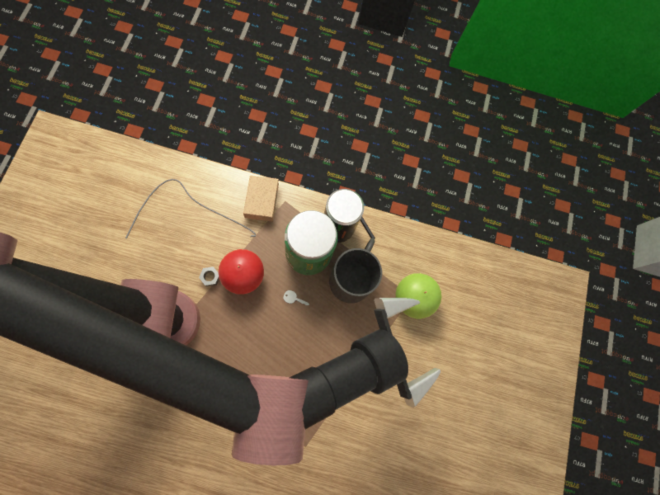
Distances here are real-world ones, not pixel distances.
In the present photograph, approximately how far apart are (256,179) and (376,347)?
17.03 inches

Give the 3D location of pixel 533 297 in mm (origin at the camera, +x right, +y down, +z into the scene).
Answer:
(401, 98, 857)

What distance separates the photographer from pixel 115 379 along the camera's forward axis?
436 millimetres

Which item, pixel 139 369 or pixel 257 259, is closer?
pixel 139 369

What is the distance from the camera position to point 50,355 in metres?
0.42

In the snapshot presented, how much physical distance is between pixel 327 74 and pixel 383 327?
1599 mm

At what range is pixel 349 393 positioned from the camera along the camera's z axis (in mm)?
532

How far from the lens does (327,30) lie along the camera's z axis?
1986 millimetres

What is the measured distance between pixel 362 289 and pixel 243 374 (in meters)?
0.37

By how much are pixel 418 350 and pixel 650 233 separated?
1517 millimetres

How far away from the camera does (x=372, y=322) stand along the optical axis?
818 millimetres

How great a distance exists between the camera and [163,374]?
443 millimetres

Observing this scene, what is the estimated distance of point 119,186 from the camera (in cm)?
84.1

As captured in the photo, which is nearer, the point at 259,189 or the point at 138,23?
the point at 259,189

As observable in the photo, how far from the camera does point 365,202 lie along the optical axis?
1792 millimetres

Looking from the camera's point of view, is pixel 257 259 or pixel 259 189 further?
pixel 259 189

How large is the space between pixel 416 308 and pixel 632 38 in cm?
155.6

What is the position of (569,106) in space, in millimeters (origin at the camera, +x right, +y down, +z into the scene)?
(1100, -646, 1996)

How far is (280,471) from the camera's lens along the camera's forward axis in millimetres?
741

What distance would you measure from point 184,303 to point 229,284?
3.54 inches

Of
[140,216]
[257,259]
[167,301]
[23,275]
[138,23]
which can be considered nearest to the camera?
[23,275]

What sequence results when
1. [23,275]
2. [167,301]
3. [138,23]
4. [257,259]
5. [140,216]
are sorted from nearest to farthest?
[23,275]
[167,301]
[257,259]
[140,216]
[138,23]

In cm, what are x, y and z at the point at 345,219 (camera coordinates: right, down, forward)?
(2.6, -4.7, 73.5)
